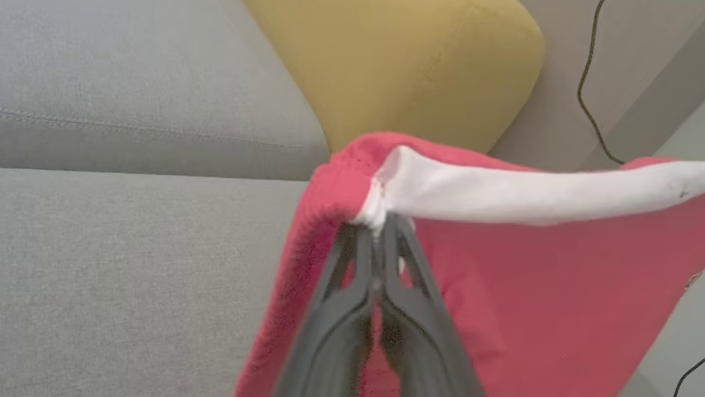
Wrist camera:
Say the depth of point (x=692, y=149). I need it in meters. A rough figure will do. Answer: Somewhere near 0.85m.
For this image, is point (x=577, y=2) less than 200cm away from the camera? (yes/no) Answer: yes
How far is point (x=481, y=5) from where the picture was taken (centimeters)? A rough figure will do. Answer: Looks like 74cm.
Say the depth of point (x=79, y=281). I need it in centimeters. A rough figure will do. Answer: The depth is 37cm.
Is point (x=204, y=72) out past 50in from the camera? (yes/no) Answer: no
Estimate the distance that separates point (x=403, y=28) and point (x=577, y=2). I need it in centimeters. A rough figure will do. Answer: Just about 36cm.
